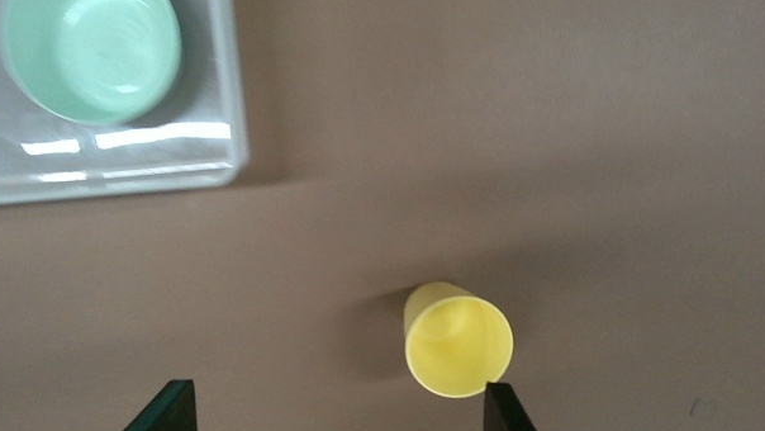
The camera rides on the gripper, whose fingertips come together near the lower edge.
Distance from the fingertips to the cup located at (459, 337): 26.5 centimetres.
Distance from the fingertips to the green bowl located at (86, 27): 36.8 centimetres.
